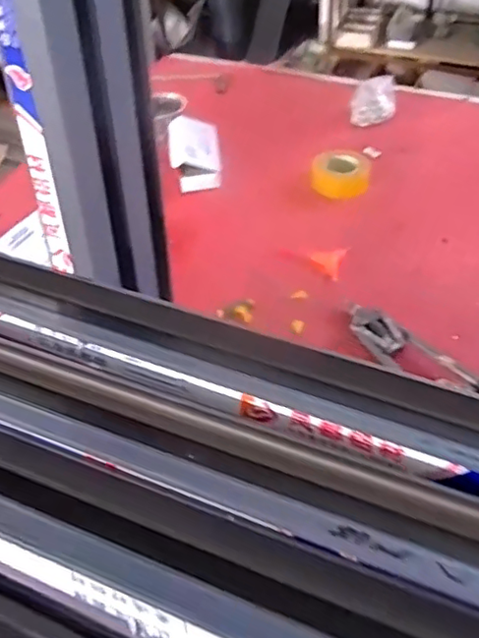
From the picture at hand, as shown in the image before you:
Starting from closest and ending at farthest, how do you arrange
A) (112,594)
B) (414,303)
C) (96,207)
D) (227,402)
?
(112,594) < (227,402) < (96,207) < (414,303)

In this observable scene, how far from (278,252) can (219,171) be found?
30.3 centimetres

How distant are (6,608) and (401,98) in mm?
1573

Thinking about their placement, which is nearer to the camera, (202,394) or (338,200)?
(202,394)

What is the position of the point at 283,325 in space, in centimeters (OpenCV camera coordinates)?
(7.9, 0.7, 101.3)

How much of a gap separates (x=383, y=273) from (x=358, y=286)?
61mm

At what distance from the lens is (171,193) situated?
1.301 meters

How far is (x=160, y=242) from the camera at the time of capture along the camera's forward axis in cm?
65.0

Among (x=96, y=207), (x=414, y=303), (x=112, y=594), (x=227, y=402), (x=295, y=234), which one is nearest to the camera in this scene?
(x=112, y=594)

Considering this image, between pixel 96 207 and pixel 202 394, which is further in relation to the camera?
pixel 96 207

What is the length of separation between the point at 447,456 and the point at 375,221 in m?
0.827

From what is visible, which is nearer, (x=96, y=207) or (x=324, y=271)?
(x=96, y=207)

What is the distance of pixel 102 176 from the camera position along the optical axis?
0.532 metres

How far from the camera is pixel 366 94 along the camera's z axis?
4.771 feet

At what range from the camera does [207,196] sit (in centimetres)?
130.6

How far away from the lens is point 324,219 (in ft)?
3.951

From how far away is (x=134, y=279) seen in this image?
61.4 cm

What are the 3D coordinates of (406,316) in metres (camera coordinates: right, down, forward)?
(0.294, -0.008, 1.005)

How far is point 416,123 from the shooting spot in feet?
4.711

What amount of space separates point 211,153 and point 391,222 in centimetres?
43.7

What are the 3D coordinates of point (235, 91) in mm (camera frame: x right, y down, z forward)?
(-11, -661, 1612)

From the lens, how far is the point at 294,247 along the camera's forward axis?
1154mm

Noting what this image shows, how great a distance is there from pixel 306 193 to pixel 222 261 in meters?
0.283
